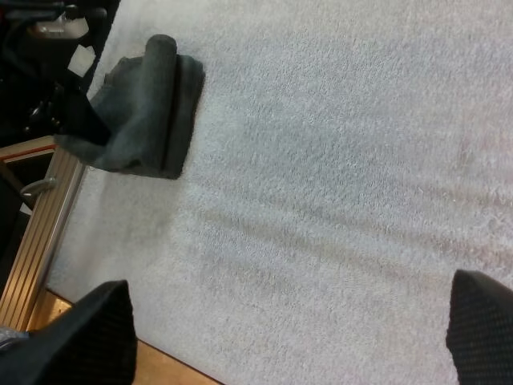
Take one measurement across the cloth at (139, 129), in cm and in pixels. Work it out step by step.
Physical span ≈ 17.2 cm
Edge pixels: (106, 169), (196, 61)
Span in pixels = √((196 - 106)² + (169 - 61)²) = 141 px
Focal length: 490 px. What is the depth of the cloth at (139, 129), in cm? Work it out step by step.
Distance = focal length · physical span / span in pixels = 490 · 17.2 / 141 = 59.8 cm
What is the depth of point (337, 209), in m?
0.430
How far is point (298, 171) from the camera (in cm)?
46.8
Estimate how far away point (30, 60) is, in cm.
47.0
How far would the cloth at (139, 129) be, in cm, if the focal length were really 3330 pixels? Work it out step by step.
Distance = focal length · physical span / span in pixels = 3330 · 17.2 / 141 = 406.2 cm
